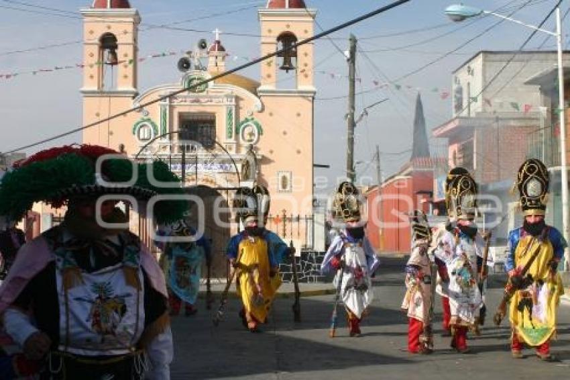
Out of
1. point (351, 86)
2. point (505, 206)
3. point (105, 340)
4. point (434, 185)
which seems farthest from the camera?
point (434, 185)

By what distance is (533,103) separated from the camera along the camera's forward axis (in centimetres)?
4522

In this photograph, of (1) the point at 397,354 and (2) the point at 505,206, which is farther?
(2) the point at 505,206

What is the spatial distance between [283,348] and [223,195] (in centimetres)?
1533

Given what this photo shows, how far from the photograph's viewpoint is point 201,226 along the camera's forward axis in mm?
23547

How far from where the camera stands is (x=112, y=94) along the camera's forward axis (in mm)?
29234

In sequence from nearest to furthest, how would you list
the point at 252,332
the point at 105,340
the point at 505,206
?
the point at 105,340 → the point at 252,332 → the point at 505,206

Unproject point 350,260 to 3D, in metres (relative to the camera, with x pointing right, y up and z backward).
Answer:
(0.90, -0.98, -12.96)

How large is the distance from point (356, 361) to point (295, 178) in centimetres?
1838

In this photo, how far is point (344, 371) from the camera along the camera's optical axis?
32.5ft

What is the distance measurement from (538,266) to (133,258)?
6969 mm

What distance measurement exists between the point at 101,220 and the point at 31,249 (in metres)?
0.38

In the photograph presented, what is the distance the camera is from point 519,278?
10.7 m

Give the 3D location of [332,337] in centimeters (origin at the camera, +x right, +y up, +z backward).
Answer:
(65, -201, -1280)

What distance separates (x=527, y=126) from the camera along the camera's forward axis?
42156 mm

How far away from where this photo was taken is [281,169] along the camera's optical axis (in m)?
28.9

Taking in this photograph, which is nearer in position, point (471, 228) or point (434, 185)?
point (471, 228)

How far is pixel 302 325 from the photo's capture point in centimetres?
1448

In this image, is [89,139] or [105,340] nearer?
[105,340]

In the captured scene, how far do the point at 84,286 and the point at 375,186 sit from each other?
63.2m

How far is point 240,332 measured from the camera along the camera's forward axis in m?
13.5

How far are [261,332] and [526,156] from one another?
1128 inches

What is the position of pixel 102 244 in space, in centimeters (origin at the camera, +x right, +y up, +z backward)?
(-93, -28, -481)
